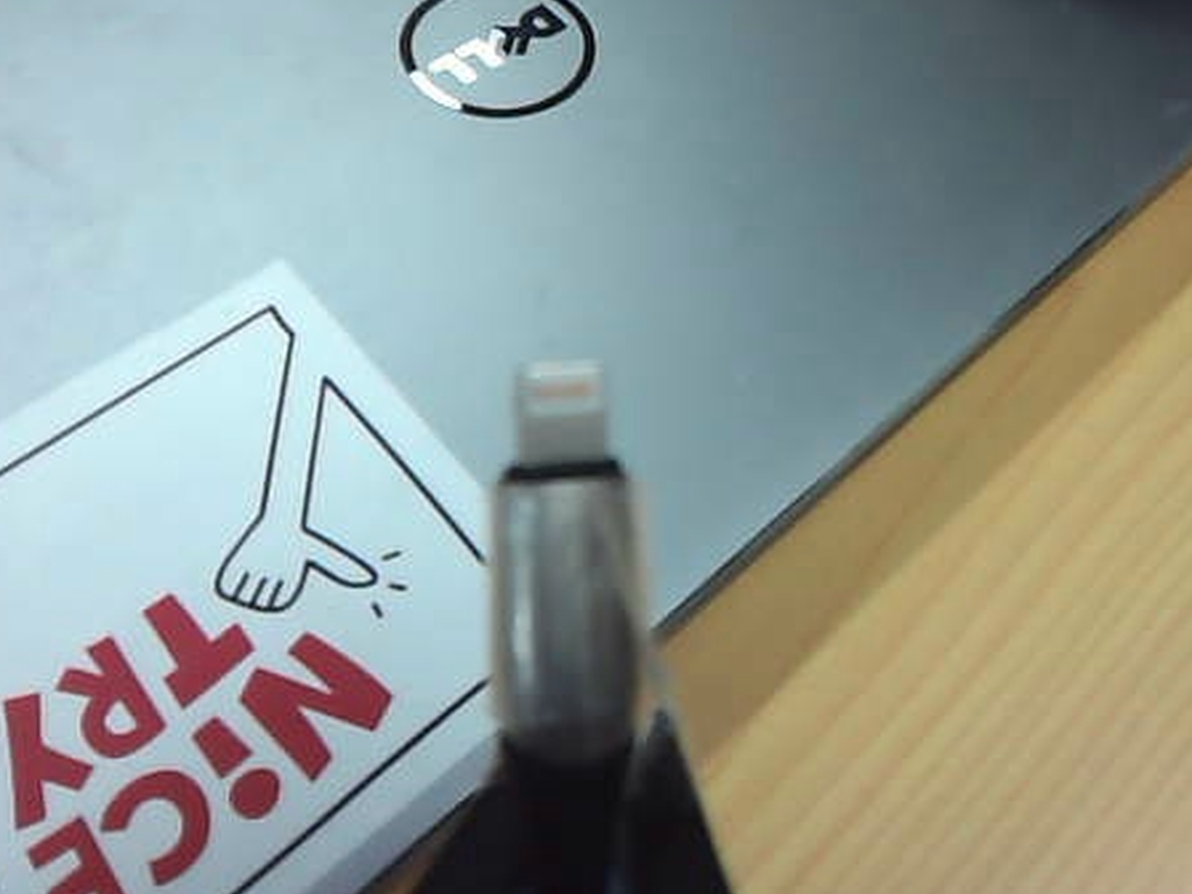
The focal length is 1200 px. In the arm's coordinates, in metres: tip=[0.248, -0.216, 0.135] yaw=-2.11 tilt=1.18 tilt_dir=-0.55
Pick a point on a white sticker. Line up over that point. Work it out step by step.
White sticker: at (166, 653)
Going straight down, the gripper lands at: (593, 756)
Gap right in the image ≈ -0.068 m
Gap up in the image ≈ 0.037 m
Image right, in the arm's axes = (cos(yaw), sin(yaw)) = (cos(-2.11), sin(-2.11)) = (-0.513, -0.858)
Image up, in the arm's axes = (-sin(yaw), cos(yaw)) = (0.858, -0.513)
Move = gap right × image right + gap up × image up = -0.068 × (-0.513, -0.858) + 0.037 × (0.858, -0.513) = (0.067, 0.039) m
New position = tip + move = (0.248, -0.216) + (0.067, 0.039) = (0.315, -0.177) m
Length of the move = √(0.067² + 0.039²) = 0.078 m
Lined up before moving (within 0.02 m)? 0.078 ≥ 0.02, so no
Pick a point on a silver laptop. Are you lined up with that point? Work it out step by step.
Silver laptop: at (568, 3)
Going straight down, the gripper lands at: (593, 756)
Gap right in the image ≈ -0.023 m
Gap up in the image ≈ 0.180 m
Image right, in the arm's axes = (cos(yaw), sin(yaw)) = (cos(-2.11), sin(-2.11)) = (-0.513, -0.858)
Image up, in the arm's axes = (-sin(yaw), cos(yaw)) = (0.858, -0.513)
Move = gap right × image right + gap up × image up = -0.023 × (-0.513, -0.858) + 0.180 × (0.858, -0.513) = (0.166, -0.073) m
New position = tip + move = (0.248, -0.216) + (0.166, -0.073) = (0.414, -0.289) m
Length of the move = √(0.166² + (-0.073)²) = 0.181 m
Lined up (within 0.02 m)? 0.181 ≥ 0.02, so no
